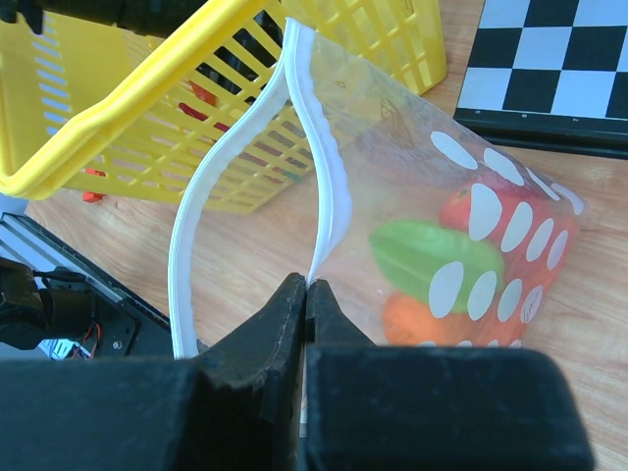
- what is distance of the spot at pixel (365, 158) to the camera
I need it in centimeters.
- Approximately 16.0 centimeters.
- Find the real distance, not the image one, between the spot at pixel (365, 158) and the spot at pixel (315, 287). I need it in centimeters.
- It's about 5.7 centimeters.
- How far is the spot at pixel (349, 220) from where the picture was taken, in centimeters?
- I'd say 14.2 centimeters.
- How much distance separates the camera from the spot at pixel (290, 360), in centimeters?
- Maybe 8.5 centimeters.
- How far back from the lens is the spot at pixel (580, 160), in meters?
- Depth: 0.328 meters.
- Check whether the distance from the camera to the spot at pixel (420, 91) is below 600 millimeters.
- yes
